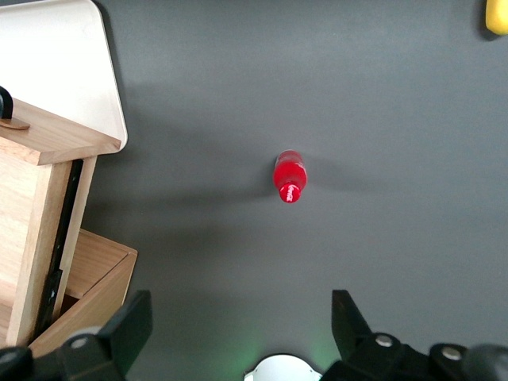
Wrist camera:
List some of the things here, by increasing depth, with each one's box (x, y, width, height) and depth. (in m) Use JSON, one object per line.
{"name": "wooden drawer cabinet", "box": [0, 100, 121, 245], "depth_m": 0.323}
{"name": "red bottle", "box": [273, 150, 34, 53], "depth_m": 0.427}
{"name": "white tray", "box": [0, 0, 127, 149], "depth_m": 0.554}

